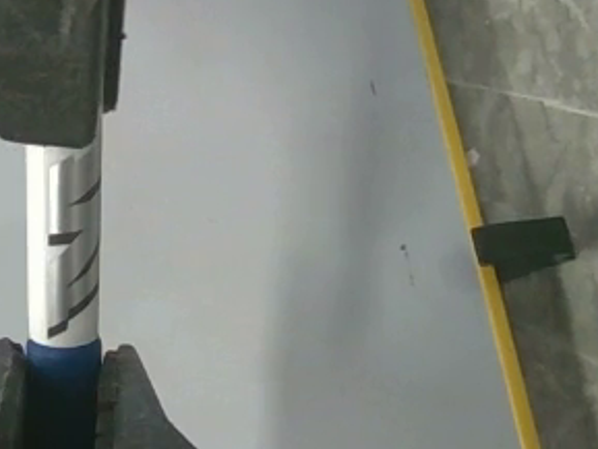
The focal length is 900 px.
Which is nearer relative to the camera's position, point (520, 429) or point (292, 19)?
point (520, 429)

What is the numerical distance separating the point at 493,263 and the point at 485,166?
5.5 cm

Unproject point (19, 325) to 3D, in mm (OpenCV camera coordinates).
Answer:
(-86, 31, 264)

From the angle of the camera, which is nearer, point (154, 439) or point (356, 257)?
point (154, 439)

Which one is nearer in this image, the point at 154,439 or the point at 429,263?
the point at 154,439

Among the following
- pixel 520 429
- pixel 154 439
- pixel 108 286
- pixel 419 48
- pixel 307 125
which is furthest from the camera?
pixel 419 48

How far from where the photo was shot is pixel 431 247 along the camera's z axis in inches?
12.51

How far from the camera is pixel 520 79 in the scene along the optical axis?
0.358 metres

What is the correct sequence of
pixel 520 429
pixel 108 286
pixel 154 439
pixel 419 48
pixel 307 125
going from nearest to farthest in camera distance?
pixel 154 439 < pixel 108 286 < pixel 520 429 < pixel 307 125 < pixel 419 48

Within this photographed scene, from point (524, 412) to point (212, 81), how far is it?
151 mm

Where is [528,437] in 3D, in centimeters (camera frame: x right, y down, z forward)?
(7.0, 6.7, 29.9)

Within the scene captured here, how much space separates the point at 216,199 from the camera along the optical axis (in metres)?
0.301

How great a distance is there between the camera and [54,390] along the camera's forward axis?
0.111 meters

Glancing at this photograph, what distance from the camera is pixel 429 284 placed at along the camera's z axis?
0.312m

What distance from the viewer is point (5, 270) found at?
270 millimetres

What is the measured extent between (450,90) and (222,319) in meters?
0.148

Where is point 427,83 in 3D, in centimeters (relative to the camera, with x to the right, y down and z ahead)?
(4.5, -5.1, 34.6)

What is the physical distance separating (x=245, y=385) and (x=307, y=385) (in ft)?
0.065

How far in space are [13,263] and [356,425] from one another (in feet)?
0.388

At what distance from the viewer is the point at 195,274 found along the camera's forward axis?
0.945 ft

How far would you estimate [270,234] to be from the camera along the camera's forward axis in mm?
301

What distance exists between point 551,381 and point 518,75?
114 millimetres

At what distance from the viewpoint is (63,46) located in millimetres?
98
